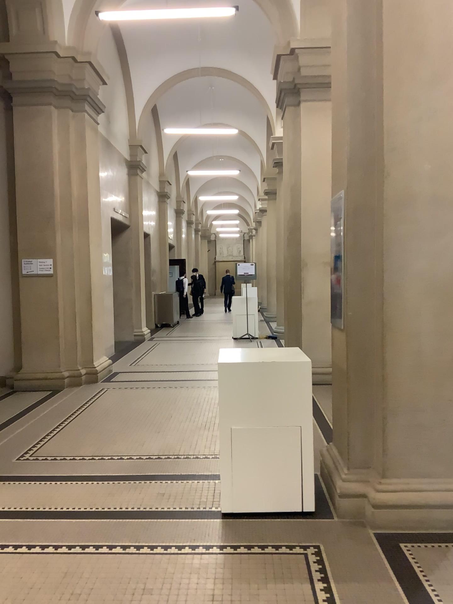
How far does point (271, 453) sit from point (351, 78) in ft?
7.92

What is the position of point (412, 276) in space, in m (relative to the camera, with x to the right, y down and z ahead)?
(1.13, -0.12, 3.04)

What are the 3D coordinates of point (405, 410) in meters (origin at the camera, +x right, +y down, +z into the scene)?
(1.11, 0.71, 3.08)

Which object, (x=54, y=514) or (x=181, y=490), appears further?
(x=181, y=490)

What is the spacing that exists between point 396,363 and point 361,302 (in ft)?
1.44

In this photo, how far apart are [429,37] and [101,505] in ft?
11.8

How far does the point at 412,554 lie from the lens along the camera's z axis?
2752 millimetres

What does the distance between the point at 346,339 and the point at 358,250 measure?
1.97 ft

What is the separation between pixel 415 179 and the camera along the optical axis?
3.00 m

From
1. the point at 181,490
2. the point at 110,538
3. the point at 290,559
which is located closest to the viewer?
the point at 290,559

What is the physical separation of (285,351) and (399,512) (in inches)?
46.2

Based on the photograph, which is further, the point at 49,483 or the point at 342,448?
the point at 49,483

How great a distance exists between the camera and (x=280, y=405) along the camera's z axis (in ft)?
10.5

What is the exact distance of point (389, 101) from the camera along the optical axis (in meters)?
2.99

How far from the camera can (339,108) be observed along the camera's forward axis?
125 inches

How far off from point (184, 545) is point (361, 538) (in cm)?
102

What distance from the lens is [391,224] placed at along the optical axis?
3.08 meters

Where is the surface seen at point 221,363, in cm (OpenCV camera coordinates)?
(-2, 45, 329)

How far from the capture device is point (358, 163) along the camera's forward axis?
3135mm

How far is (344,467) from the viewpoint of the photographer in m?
3.27

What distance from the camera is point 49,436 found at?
4754 mm

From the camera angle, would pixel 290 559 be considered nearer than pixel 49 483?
Yes

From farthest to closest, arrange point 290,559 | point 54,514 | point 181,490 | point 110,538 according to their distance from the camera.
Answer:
1. point 181,490
2. point 54,514
3. point 110,538
4. point 290,559
